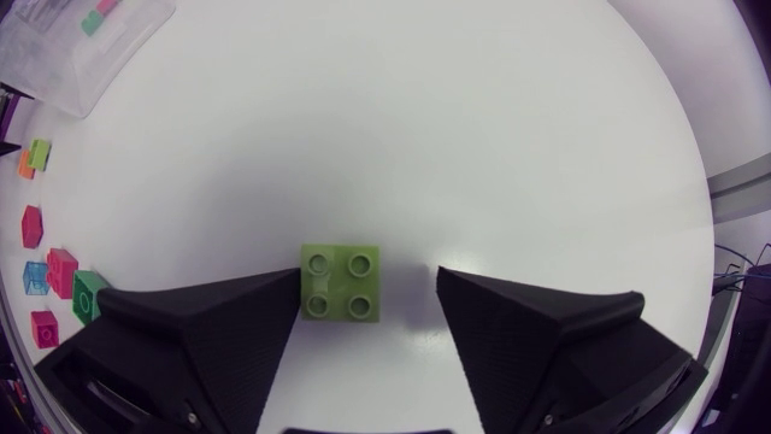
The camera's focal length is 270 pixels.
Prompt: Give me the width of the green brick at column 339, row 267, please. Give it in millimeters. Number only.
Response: 31

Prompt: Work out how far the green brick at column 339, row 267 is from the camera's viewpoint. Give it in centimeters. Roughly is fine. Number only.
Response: 10

